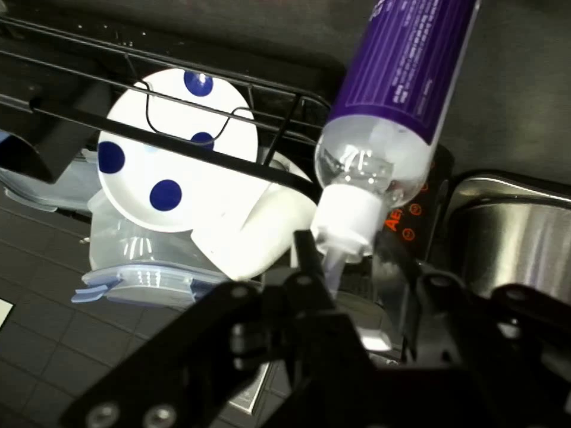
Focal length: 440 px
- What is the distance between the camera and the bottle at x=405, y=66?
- About 17.7 cm.
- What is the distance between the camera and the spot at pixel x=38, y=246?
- About 65.8 cm.
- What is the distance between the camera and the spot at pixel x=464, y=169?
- About 40.9 cm.
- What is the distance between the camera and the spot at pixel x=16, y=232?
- About 67.4 cm.
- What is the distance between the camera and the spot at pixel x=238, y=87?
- About 35.9 cm.
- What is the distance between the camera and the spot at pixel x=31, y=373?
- About 58.4 cm.
